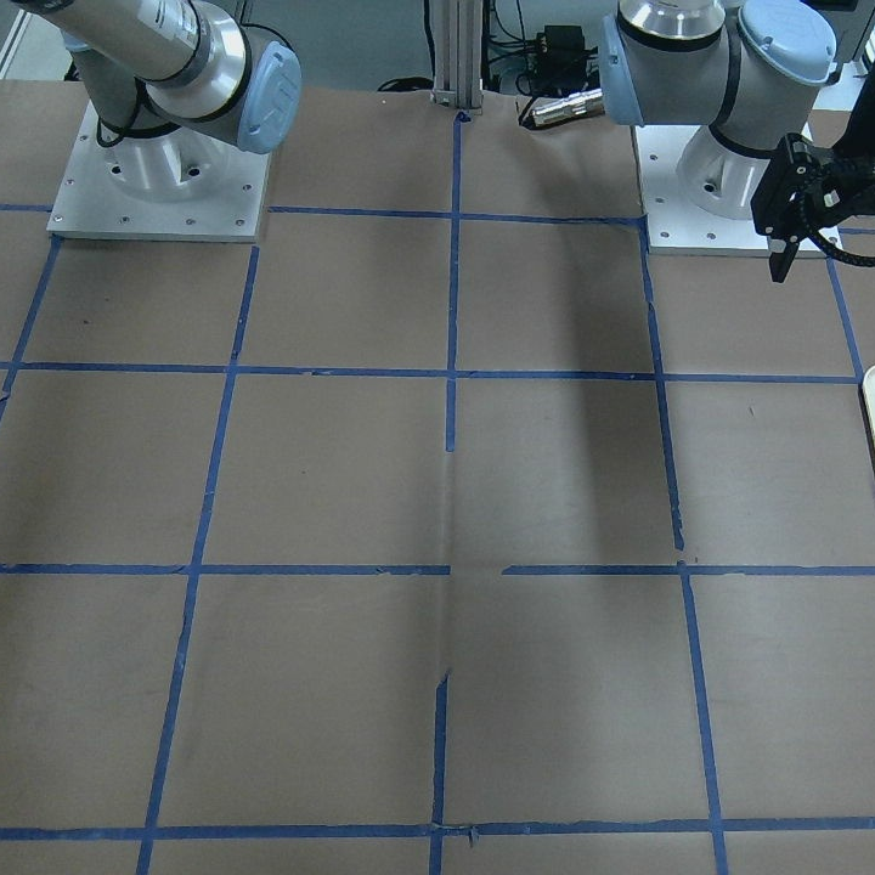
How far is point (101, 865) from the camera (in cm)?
70.7
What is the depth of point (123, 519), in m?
0.863
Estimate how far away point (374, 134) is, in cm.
115.7
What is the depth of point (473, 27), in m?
1.107
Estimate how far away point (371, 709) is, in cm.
78.0
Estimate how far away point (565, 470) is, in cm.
91.1
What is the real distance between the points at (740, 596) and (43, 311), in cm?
84.7
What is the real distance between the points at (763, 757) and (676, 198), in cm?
69.0
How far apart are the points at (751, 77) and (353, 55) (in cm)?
164.7
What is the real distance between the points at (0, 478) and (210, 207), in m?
0.409
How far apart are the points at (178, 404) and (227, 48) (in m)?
0.373
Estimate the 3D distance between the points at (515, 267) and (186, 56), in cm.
42.5
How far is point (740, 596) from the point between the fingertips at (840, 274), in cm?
38.0
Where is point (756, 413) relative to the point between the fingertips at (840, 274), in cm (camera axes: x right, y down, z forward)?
4.8, 8.3, 37.2
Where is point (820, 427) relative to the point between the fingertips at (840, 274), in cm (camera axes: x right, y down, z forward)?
11.9, 9.8, 36.8
